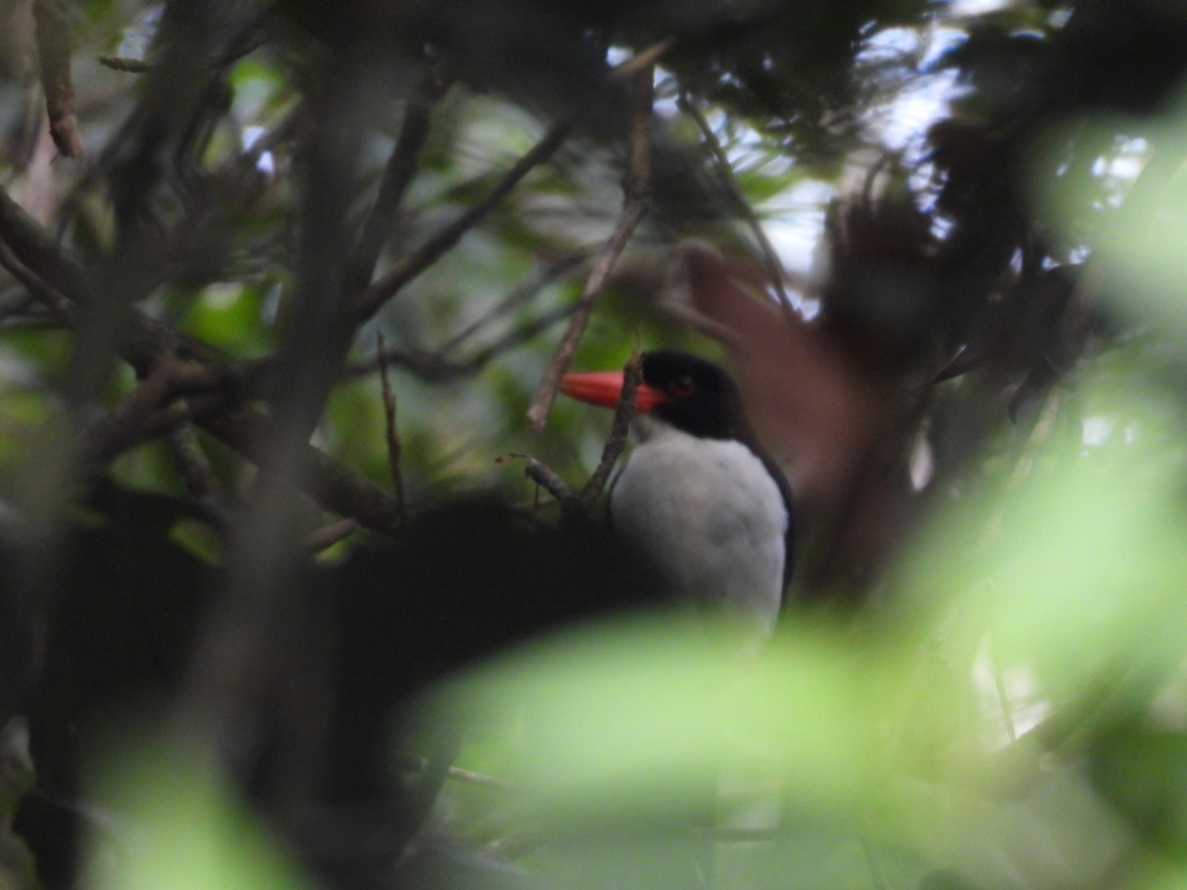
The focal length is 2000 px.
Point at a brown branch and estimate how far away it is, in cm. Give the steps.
Position in the image: (609, 250)
Opposite edges: (538, 428), (652, 69)
Apparent size = √((652 - 538)² + (428 - 69)²) = 377 px
Actual size ≈ 14.0 cm
Depth = focal length × actual size / apparent size = 2000 × 14.0 / 377 = 74.3 cm
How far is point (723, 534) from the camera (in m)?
1.01
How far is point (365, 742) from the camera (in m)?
0.56
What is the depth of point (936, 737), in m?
0.52
